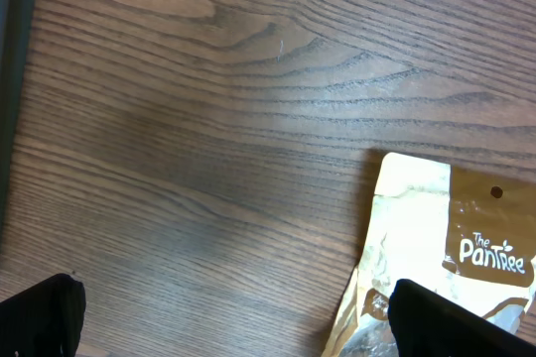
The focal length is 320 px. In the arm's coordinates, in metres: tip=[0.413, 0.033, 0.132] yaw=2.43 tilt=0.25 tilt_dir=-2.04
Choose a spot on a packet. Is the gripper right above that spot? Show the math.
Packet: at (458, 239)
Spot straight below the gripper: (244, 185)
Offset right in the picture: about 0.129 m
Offset up in the picture: about -0.021 m
Picture right, in the arm's axes = (cos(yaw), sin(yaw)) = (cos(2.43), sin(2.43)) = (-0.757, 0.653)
Picture up, in the arm's axes = (-sin(yaw), cos(yaw)) = (-0.653, -0.757)
Move = offset right * picture right + offset up * picture up = 0.129 * (-0.757, 0.653) + (-0.021) * (-0.653, -0.757) = (-0.084, 0.100) m
New position = tip + move = (0.413, 0.033) + (-0.084, 0.100) = (0.329, 0.133) m
Length of the move = sqrt((-0.084)^2 + 0.100^2) = 0.131 m
Lined up (within 0.02 m)? 0.131 >= 0.02, so no
